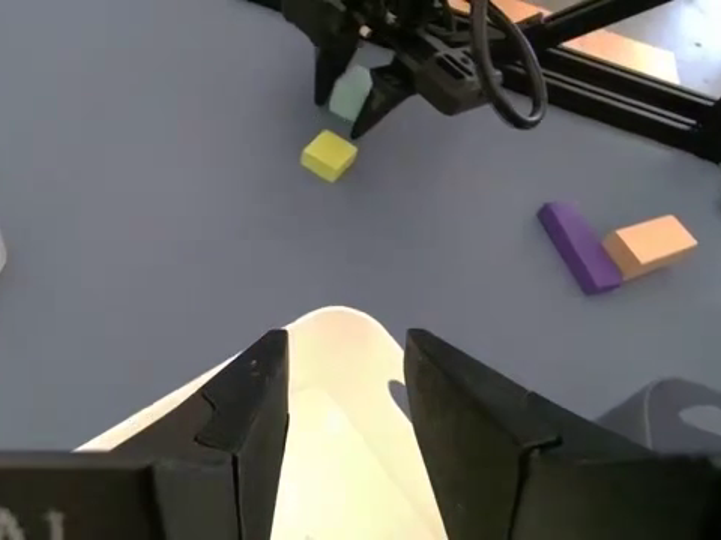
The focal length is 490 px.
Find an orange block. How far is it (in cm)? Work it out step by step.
Location: (651, 242)
Edge pixels: (641, 223), (661, 266)
Size in the image = √((661 - 641)² + (266 - 223)²) = 47 px
Physical size ≈ 3.4 cm
Distance = focal length × physical size / size in the image = 490 × 3.4 / 47 = 35.4 cm
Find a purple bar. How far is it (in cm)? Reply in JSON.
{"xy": [576, 246], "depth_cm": 34.6}
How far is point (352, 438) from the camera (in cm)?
26.0
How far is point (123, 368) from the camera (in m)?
0.26
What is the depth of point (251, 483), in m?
0.07
